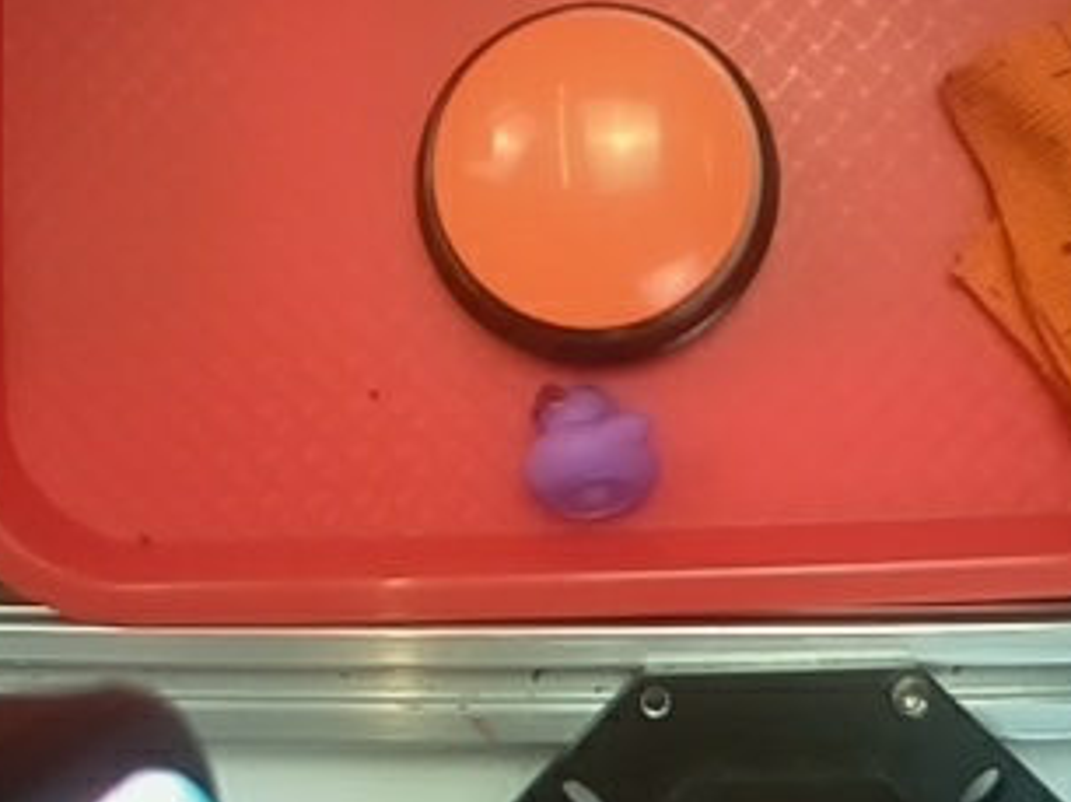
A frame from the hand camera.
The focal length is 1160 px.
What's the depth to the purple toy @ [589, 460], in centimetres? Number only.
26.4
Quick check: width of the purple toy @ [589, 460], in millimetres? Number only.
29
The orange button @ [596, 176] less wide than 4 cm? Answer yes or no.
No
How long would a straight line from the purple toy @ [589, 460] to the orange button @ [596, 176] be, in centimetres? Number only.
6.4
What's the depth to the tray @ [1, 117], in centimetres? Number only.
28.2
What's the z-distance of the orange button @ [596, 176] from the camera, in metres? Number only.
0.257
